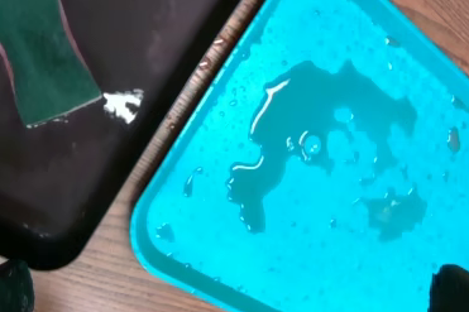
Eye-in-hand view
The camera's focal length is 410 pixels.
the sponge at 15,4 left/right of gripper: left
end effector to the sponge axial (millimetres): 193
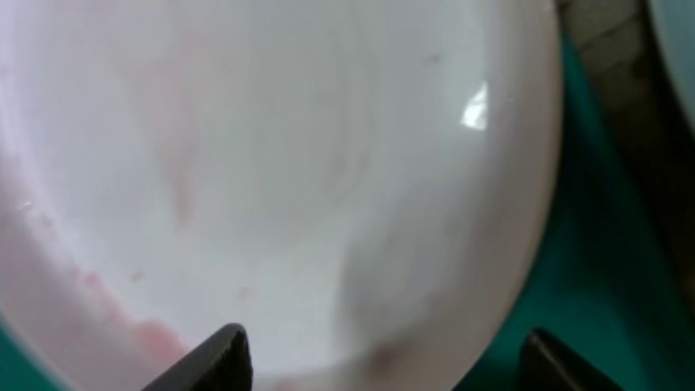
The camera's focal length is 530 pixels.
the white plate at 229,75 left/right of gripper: left
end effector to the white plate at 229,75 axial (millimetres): 72
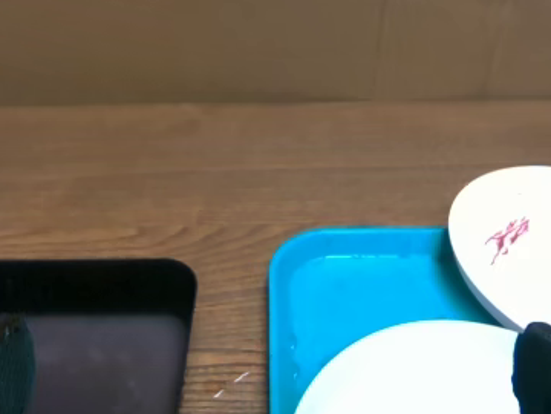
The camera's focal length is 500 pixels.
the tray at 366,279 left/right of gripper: right
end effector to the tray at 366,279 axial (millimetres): 204
